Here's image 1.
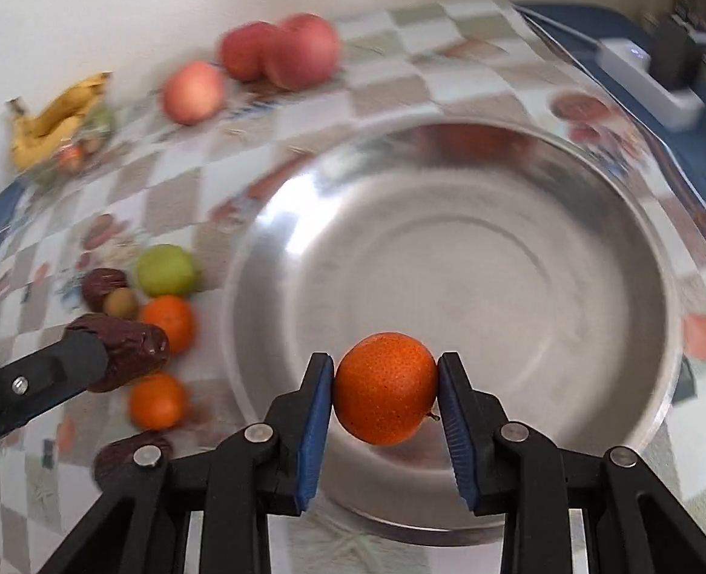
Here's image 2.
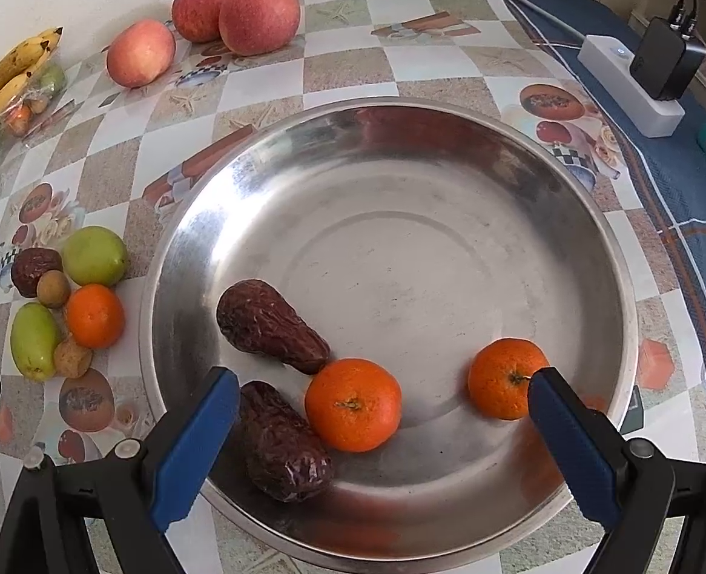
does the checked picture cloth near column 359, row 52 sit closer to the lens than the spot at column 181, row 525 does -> no
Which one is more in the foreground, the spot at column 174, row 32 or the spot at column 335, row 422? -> spot at column 335, row 422
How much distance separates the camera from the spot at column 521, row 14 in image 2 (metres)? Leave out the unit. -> 0.288
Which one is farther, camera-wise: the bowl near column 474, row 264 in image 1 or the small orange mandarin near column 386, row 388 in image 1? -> bowl
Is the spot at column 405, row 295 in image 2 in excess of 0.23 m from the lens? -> no
